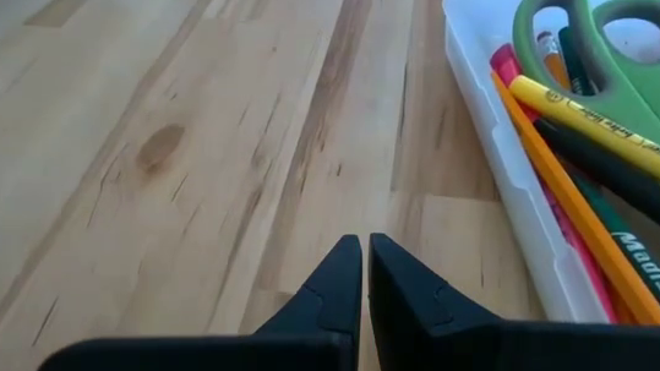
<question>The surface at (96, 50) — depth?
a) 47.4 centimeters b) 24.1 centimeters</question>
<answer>b) 24.1 centimeters</answer>
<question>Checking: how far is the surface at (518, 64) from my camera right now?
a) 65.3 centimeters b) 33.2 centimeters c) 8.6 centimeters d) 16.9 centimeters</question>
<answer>d) 16.9 centimeters</answer>
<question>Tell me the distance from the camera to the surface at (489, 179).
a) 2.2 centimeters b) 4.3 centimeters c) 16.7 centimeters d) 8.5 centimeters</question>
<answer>c) 16.7 centimeters</answer>
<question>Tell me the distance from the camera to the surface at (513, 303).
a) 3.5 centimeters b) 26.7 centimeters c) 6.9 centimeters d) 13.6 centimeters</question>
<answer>d) 13.6 centimeters</answer>
